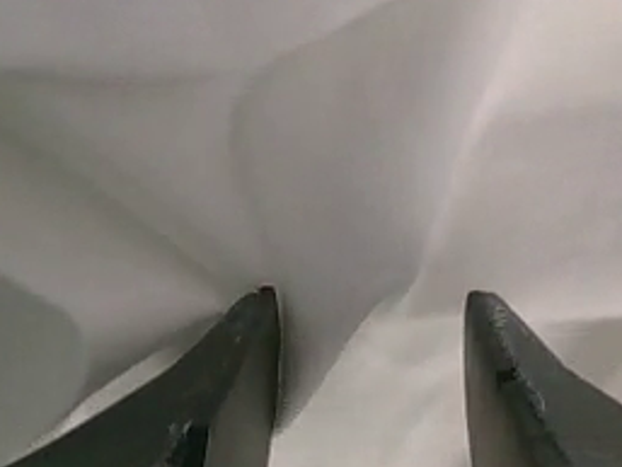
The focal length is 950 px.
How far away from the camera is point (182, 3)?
145 mm

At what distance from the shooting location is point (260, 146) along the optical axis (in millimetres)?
152

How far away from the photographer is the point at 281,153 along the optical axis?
0.15 metres

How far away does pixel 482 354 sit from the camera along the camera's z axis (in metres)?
0.12

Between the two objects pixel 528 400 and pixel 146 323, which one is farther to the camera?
pixel 146 323

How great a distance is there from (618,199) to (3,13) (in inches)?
4.04

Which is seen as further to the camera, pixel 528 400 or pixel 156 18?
pixel 156 18

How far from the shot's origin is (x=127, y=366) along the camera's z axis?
15.0cm

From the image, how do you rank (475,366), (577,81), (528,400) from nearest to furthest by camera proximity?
1. (528,400)
2. (475,366)
3. (577,81)

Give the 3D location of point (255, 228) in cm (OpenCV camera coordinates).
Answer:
(-0.9, -0.1, 15.2)

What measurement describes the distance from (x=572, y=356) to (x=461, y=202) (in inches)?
1.40

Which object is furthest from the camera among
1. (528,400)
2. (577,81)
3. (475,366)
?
(577,81)

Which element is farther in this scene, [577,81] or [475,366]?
[577,81]

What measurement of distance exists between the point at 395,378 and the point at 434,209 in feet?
0.10

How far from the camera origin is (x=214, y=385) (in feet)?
0.35

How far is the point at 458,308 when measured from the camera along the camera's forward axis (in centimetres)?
15.9

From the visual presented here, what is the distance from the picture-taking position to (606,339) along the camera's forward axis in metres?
0.17

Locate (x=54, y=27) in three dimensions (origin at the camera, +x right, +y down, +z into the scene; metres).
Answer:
(-0.037, -0.030, 0.140)

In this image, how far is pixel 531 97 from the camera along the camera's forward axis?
6.05 inches

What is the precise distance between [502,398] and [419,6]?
68mm

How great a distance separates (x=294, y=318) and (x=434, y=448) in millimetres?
36

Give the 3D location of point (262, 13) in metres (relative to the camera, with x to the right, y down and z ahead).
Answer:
(-0.007, -0.034, 0.147)

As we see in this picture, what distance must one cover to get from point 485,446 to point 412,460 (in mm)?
44
